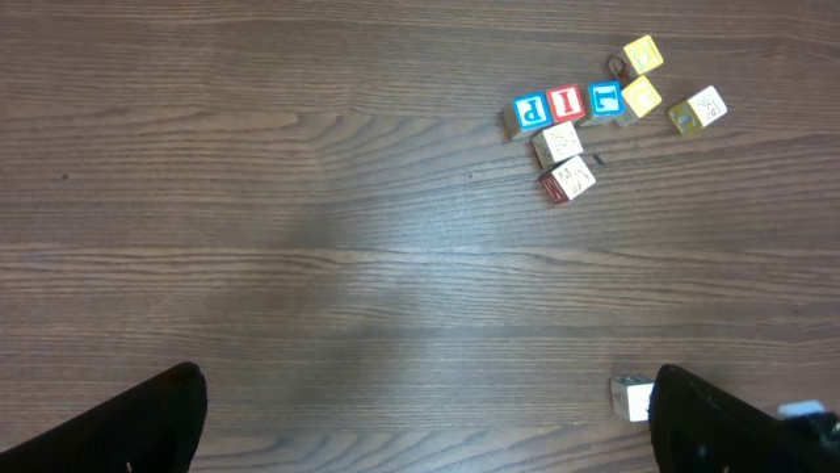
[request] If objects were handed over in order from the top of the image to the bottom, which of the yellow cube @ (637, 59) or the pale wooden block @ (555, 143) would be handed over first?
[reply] The yellow cube.
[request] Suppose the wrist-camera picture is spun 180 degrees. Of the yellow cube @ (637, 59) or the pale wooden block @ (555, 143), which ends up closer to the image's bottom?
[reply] The yellow cube.
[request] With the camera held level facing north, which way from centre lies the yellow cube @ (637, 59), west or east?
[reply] East.
